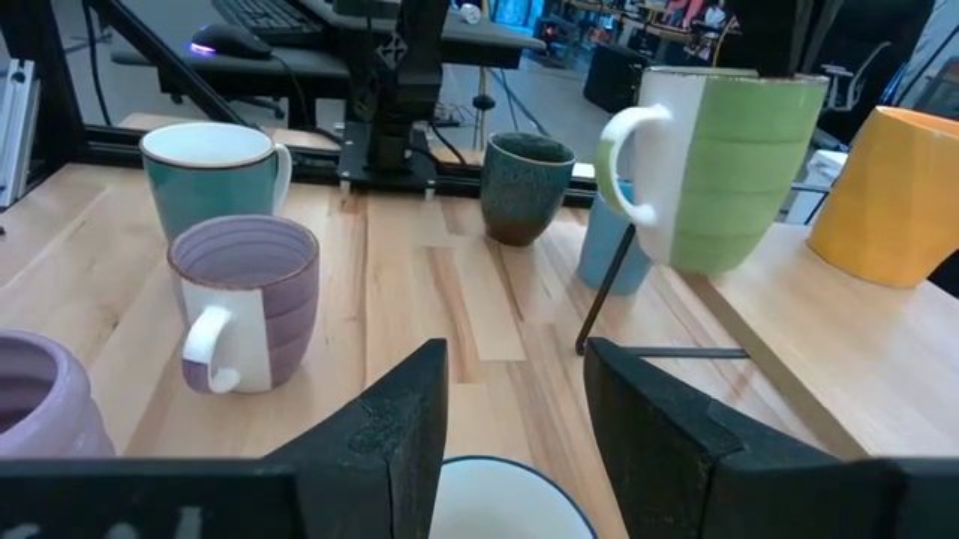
Along the camera's left-right direction, which way would the white handle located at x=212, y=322 have to move to get closer to the dark mug located at x=528, y=162: left or right?
A. right B. left
-> A. right
Measuring x from the photo's centre, increasing to the right, is the green mug located at x=218, y=165's horizontal error negative or positive?
A. negative B. positive
-> A. negative
Which of the white handle or the dark mug located at x=528, y=162 would a ball rolled straight from the camera at constant speed take longer to hit, if aimed at each in turn?
A. the white handle B. the dark mug
-> B. the dark mug
Suppose the frame gets spun around a half turn. Would the blue mug located at x=607, y=225 then be to the left or right of the white handle?
A. right B. left
-> B. left
Which way would a fan aimed from the green mug located at x=218, y=165 at the blue mug located at x=607, y=225 push the air, left or right as seen by the camera?
A. left B. right
-> B. right
First claim: the white handle is nearer the camera than the dark mug located at x=528, y=162. Second claim: the dark mug located at x=528, y=162 is nearer the camera than the white handle. Which is false, the second claim or the first claim?
A. the first claim B. the second claim
-> B. the second claim
